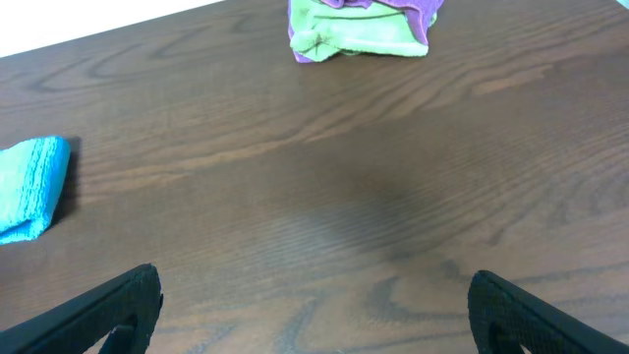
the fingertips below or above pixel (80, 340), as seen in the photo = above
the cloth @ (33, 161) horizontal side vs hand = left
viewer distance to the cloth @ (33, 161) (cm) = 37.4
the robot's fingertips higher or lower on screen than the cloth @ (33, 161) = lower
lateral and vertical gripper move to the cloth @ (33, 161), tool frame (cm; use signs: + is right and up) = [-33.1, -6.9]
